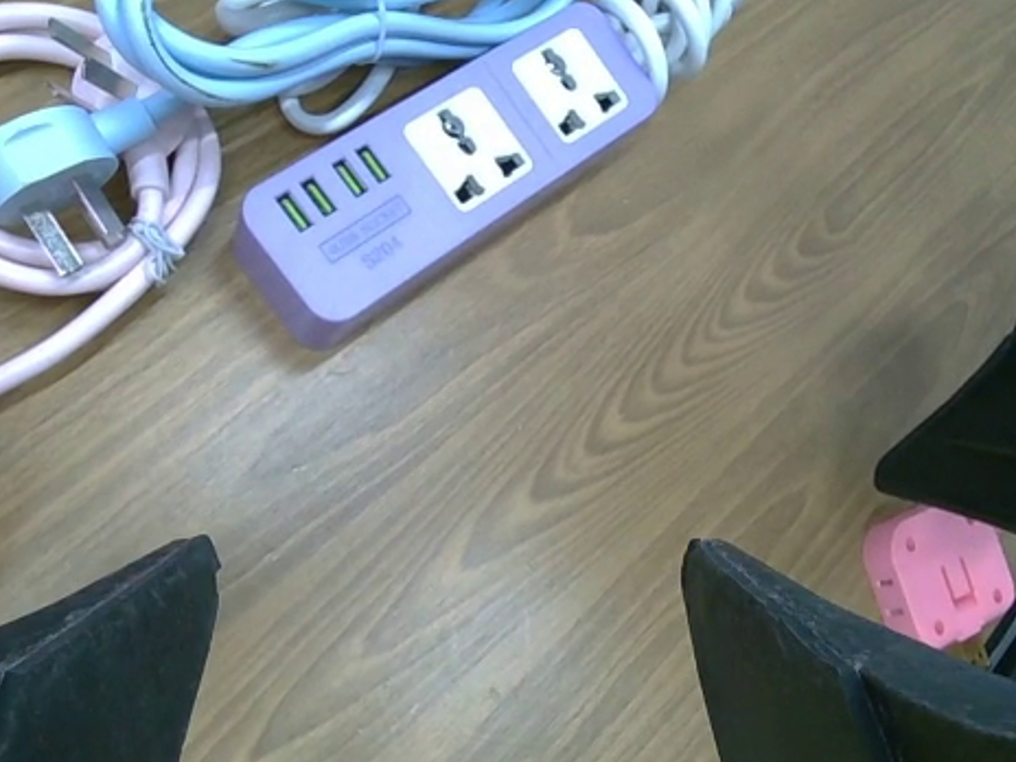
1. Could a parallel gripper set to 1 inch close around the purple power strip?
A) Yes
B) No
B
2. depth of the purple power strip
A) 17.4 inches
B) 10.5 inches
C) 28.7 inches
B
